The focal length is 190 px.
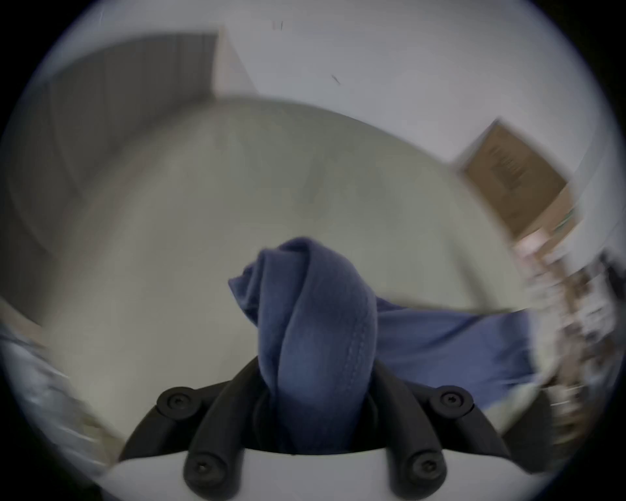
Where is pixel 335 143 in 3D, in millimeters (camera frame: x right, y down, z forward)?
(69, -346, 525)

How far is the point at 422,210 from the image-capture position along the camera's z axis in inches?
15.95

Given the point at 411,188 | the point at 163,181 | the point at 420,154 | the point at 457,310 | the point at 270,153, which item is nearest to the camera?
the point at 457,310

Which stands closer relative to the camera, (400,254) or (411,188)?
(400,254)

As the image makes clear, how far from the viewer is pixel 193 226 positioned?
0.248 meters

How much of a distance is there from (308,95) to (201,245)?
876 mm

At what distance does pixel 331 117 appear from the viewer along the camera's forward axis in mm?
741

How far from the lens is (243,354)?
17.1 cm

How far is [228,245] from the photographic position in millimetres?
242

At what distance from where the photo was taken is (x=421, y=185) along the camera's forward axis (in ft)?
1.651

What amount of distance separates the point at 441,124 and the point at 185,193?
116.6cm

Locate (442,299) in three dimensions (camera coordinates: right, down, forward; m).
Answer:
(0.217, 0.080, 0.257)

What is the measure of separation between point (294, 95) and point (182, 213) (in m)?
0.820

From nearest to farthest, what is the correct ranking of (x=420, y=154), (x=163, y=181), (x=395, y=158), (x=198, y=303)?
(x=198, y=303), (x=163, y=181), (x=395, y=158), (x=420, y=154)

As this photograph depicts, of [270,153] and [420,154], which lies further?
[420,154]

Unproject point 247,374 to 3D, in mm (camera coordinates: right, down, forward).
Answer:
(-27, 51, 63)

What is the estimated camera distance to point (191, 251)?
8.86 inches

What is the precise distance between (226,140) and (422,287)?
57.0 centimetres

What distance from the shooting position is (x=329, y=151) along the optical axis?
476mm

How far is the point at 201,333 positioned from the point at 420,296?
304 millimetres

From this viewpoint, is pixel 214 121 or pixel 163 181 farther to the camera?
pixel 214 121

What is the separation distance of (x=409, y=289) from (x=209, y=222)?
0.326 metres

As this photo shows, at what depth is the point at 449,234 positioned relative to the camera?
376 millimetres
